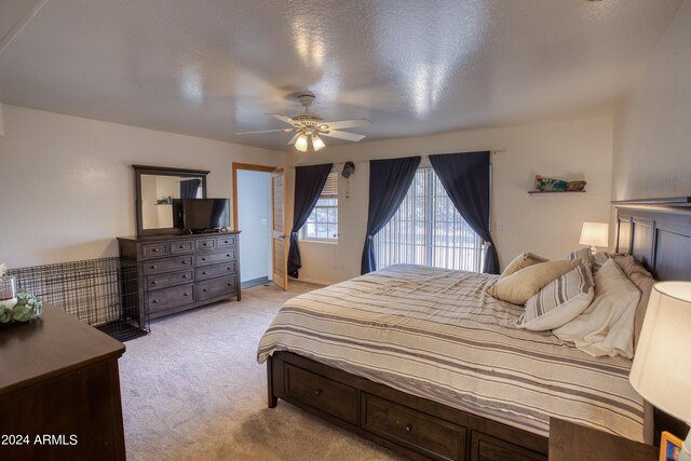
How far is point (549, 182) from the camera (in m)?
4.109
